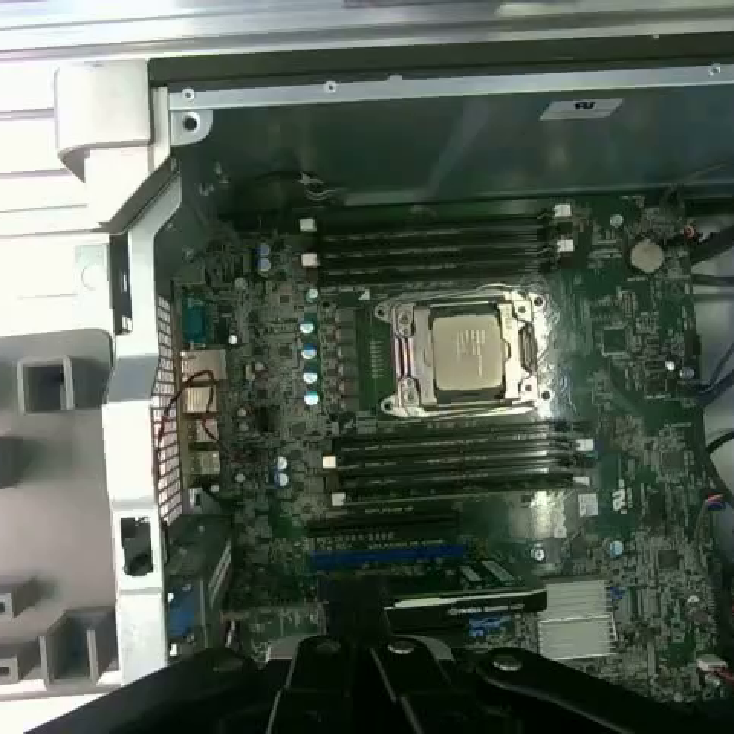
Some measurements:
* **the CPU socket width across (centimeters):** 8.4
